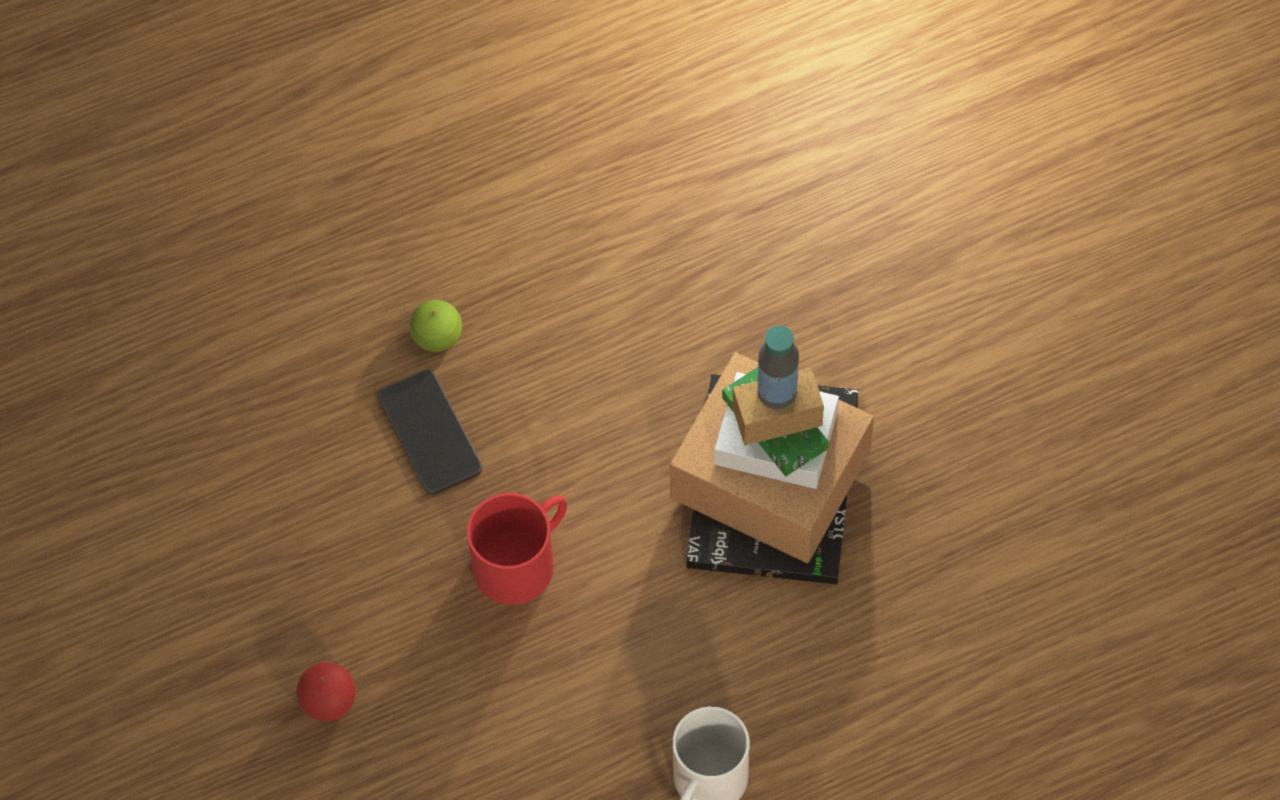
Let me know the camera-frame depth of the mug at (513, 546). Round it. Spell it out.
twelve feet
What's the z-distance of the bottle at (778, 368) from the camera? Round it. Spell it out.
twelve feet
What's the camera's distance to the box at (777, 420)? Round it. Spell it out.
twelve feet
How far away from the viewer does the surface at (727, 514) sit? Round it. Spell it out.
twelve feet
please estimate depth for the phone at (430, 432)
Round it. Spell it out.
thirteen feet
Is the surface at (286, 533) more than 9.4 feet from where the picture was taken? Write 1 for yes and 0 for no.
1
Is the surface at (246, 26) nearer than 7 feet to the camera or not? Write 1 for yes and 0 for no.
0
